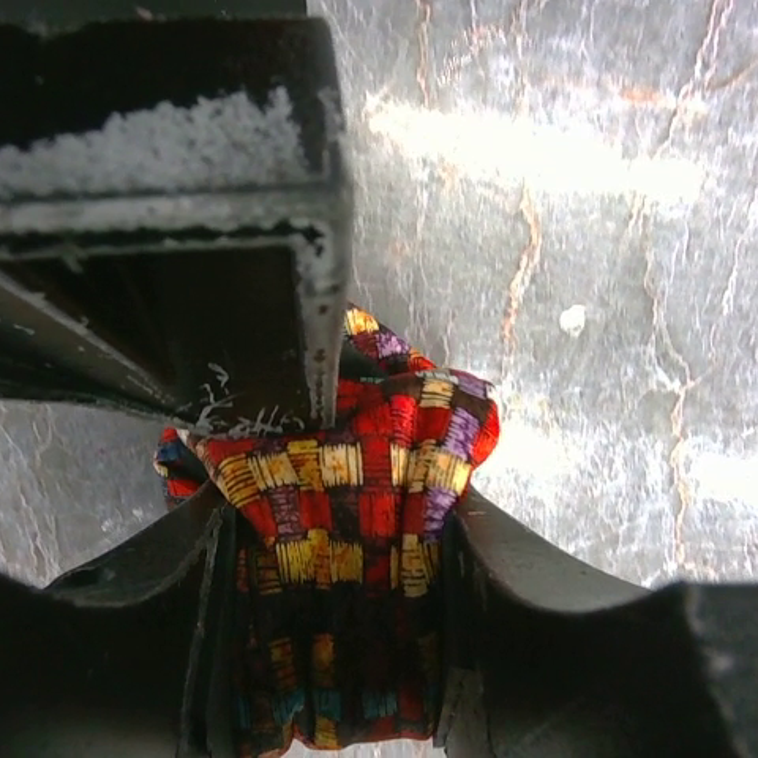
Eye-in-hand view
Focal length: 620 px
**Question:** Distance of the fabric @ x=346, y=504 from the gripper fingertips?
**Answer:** Approx. 4.3 centimetres

